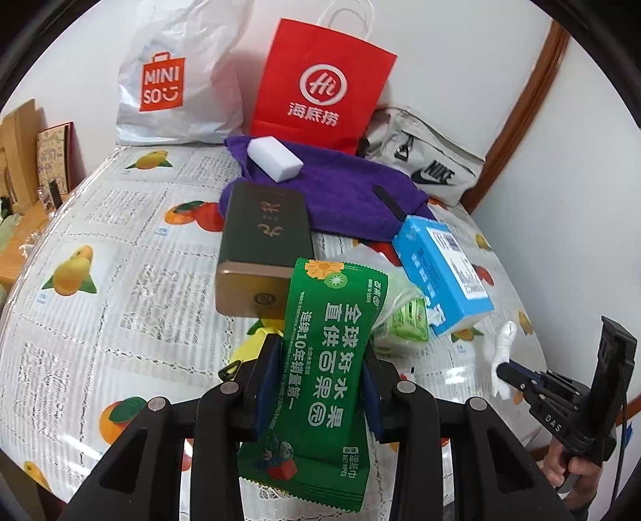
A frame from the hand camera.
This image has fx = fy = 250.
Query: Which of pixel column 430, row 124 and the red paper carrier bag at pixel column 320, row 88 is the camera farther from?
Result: pixel column 430, row 124
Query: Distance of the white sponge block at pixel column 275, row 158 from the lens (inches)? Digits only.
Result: 13.0
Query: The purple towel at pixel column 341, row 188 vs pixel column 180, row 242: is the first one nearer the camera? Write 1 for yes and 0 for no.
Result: 0
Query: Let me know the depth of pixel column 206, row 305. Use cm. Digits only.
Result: 20.7
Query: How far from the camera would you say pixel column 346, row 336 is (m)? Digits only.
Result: 0.101
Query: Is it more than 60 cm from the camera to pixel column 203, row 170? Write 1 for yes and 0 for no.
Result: 0
